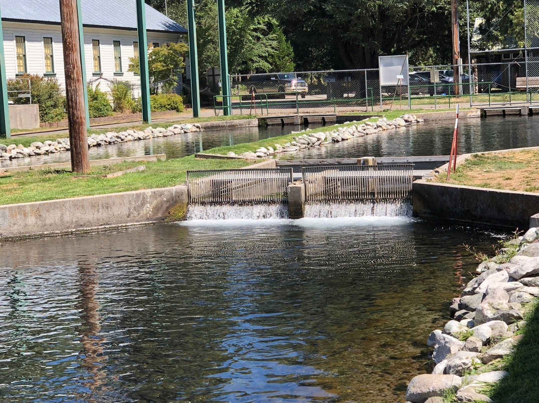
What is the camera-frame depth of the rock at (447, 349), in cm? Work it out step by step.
Opposite edges: (450, 335), (436, 364)
Physical size across the line of sight: about 29.6 cm
Apparent size = sqrt((450 - 436)^2 + (364 - 335)^2) = 32 px
Focal length: about 760 px
Distance from the camera = focal length * physical size / apparent size = 760 * 29.6 / 32 = 703.0 cm
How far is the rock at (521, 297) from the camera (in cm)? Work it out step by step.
Opposite edges: (509, 297), (533, 297)
Physical size across the line of sight: about 24.1 cm
Apparent size = 533 - 509 = 24 px
Distance from the camera = focal length * physical size / apparent size = 760 * 24.1 / 24 = 763.2 cm
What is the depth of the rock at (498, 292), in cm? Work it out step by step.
Opposite edges: (484, 298), (509, 298)
Physical size across the line of sight: about 24.9 cm
Apparent size = 509 - 484 = 25 px
Distance from the camera = focal length * physical size / apparent size = 760 * 24.9 / 25 = 757.0 cm
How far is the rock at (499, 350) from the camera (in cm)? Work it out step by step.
Opposite edges: (481, 360), (517, 342)
Physical size across the line of sight: about 34.6 cm
Apparent size = sqrt((517 - 481)^2 + (360 - 342)^2) = 40 px
Distance from the camera = focal length * physical size / apparent size = 760 * 34.6 / 40 = 657.4 cm
